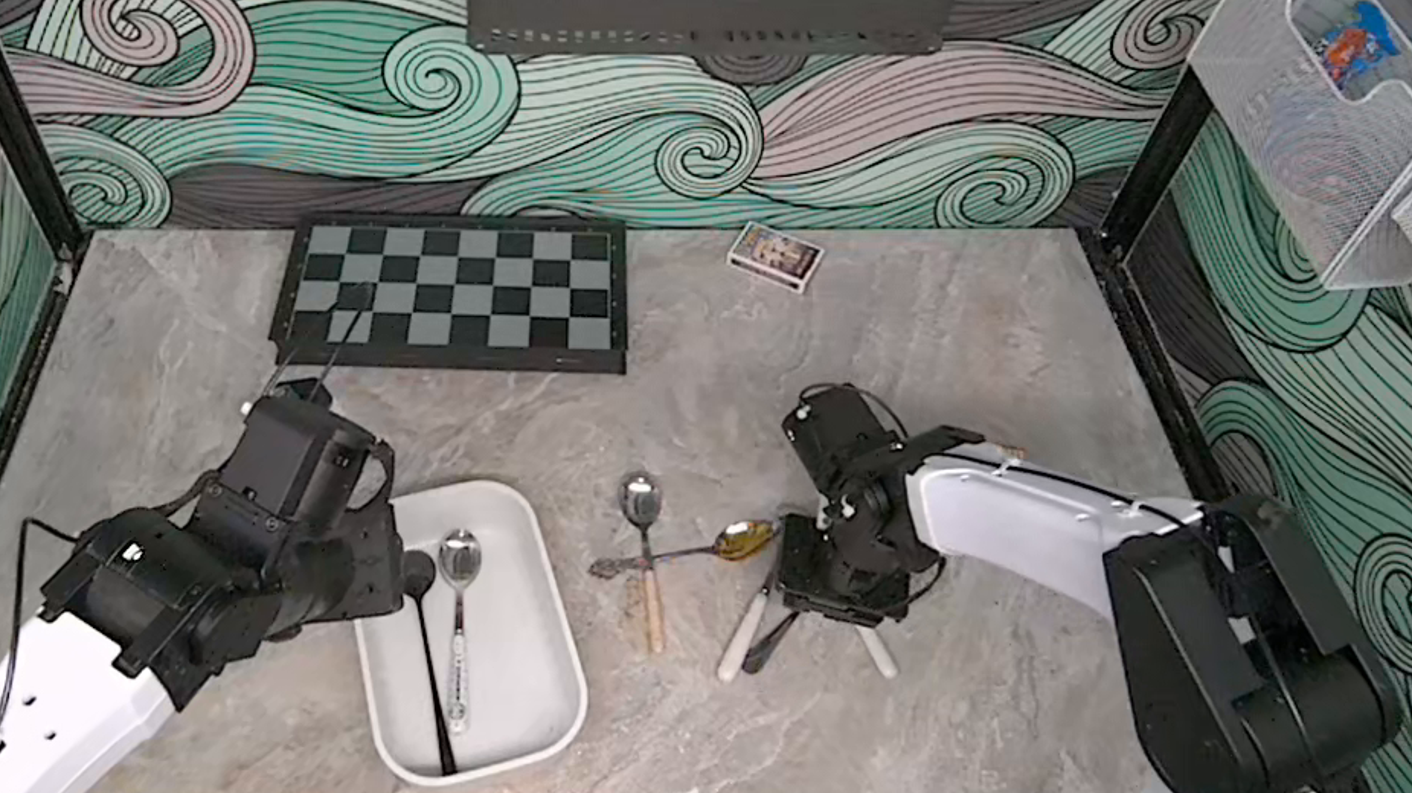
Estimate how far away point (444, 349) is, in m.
1.108
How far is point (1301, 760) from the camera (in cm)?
48.2
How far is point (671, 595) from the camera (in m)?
0.958
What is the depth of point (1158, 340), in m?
1.208
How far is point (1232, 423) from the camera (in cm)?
108.0
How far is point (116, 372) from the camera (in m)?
1.123
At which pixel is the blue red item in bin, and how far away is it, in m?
(1353, 52), 0.851 m
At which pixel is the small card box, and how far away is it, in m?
(789, 261), 1.199 m
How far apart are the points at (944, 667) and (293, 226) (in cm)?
77.3
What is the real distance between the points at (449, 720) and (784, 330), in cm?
53.0
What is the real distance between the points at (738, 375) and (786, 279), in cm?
14.0
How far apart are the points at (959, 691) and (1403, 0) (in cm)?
63.4
